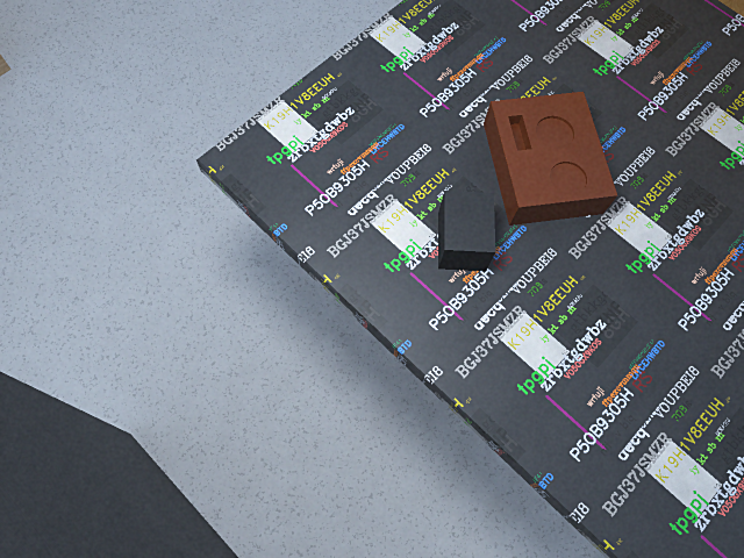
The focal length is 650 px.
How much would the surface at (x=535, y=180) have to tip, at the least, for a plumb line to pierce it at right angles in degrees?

Approx. 0°

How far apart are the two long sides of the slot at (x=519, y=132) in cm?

Approx. 1.8 cm

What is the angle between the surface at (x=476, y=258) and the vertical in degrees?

Approx. 0°

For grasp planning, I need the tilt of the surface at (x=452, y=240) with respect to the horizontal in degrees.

Approx. 0°

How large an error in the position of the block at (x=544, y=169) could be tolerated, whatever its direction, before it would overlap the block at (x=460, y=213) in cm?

Approx. 2.8 cm

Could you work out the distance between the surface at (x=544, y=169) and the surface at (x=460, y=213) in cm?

Approx. 12.5 cm

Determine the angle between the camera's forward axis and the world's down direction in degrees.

Approx. 22°

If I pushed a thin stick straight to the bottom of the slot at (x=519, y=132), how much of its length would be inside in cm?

Approx. 1.8 cm

